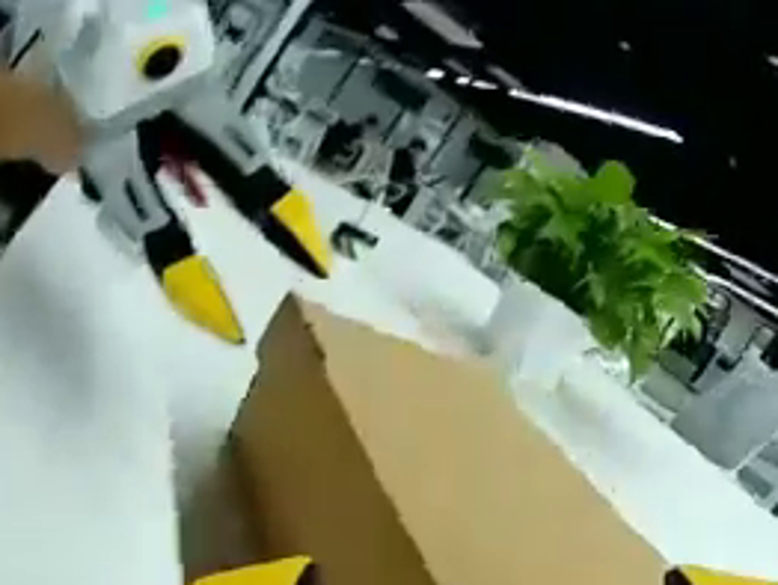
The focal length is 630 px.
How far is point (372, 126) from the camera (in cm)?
537.0
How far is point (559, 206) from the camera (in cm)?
85.9
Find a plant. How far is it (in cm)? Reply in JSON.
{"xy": [577, 236], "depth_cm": 82.4}
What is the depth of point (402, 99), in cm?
535.0
